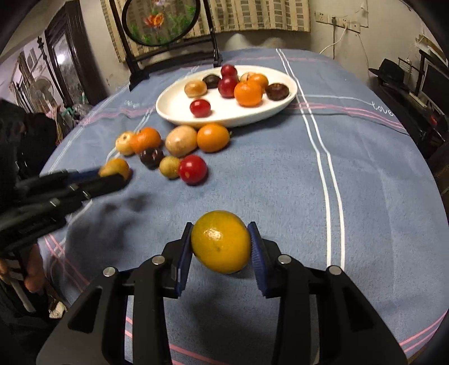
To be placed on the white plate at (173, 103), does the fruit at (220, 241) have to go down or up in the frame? up
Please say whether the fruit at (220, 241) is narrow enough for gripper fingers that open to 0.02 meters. nope
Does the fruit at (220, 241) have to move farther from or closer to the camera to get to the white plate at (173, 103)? farther
